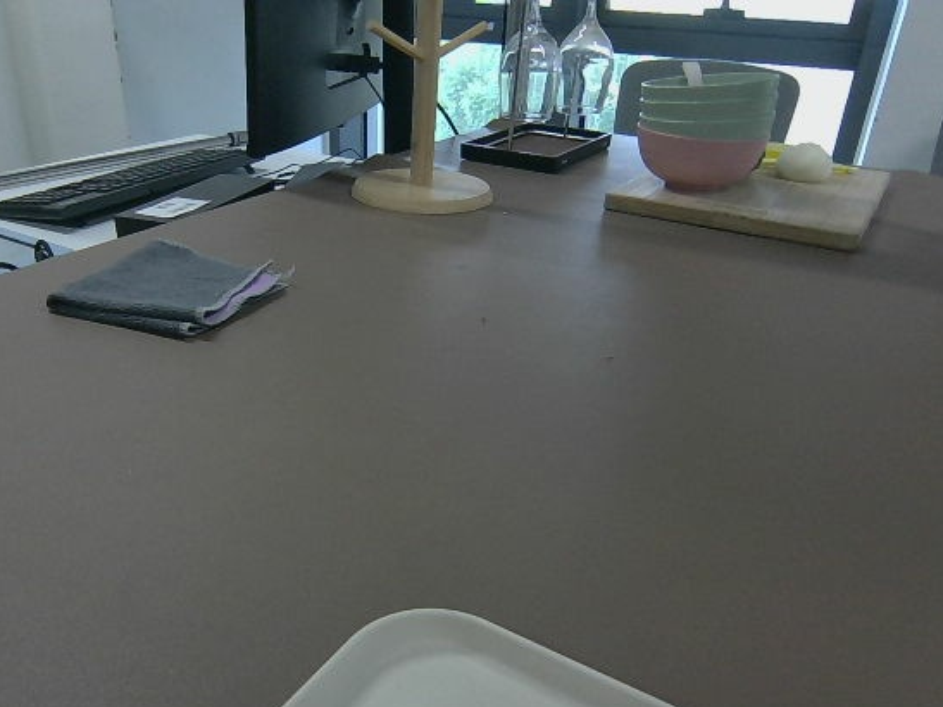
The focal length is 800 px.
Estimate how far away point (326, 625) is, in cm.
29.3
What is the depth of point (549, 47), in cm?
106.2
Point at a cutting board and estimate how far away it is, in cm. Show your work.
Position in the image: (826, 214)
Edges: (607, 208), (876, 208)
Size in the image = 876 - 607 = 269 px
Physical size: about 26.5 cm
Depth = focal length * physical size / size in the image = 800 * 26.5 / 269 = 78.8 cm
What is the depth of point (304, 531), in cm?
34.0
